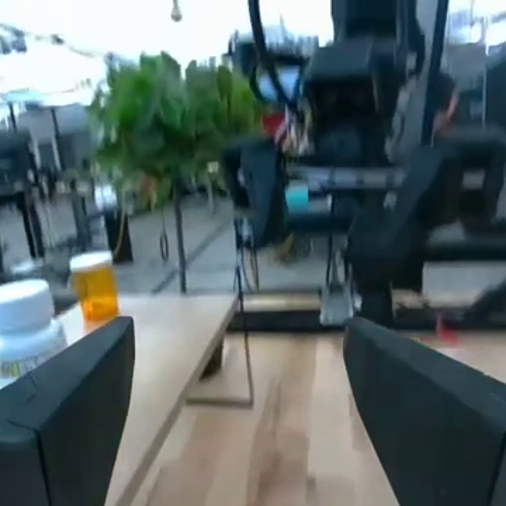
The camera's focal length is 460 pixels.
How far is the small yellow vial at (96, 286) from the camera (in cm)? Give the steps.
Real size ≈ 4.3 cm
Endpoints: (74, 290), (114, 284)
Size in pixels = sqrt((114 - 74)^2 + (290 - 284)^2) = 40 px
Distance = focal length * real size / size in pixels = 460 * 4.3 / 40 = 49.5 cm
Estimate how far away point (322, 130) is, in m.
0.33
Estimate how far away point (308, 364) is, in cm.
63.7
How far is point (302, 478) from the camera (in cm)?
42.6
